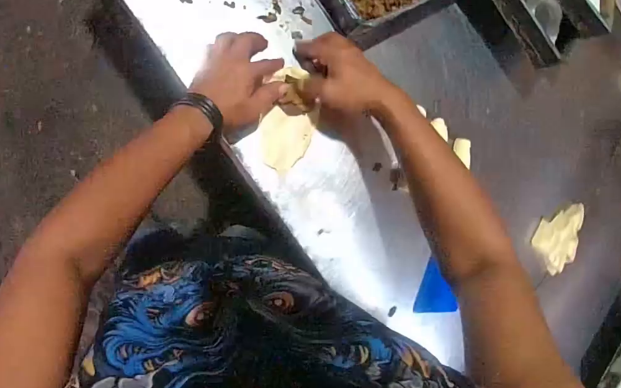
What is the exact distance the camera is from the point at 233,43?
42.1 cm

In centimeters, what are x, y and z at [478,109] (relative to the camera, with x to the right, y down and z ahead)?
(28.6, -13.3, 58.5)

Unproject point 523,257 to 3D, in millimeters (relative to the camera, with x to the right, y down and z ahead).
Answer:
(398, 121, 619)

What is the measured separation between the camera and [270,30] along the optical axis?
0.47 metres

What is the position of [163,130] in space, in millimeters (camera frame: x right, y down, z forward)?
(-131, -57, 321)

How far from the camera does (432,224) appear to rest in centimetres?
37.2

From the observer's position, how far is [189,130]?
34.5 cm

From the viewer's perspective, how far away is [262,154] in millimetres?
478

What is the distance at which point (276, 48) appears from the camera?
47.3 cm

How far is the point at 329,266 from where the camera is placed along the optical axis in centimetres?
51.6

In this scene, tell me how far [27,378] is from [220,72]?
1.156ft

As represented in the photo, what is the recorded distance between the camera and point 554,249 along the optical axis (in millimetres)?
623

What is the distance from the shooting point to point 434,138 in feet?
1.25
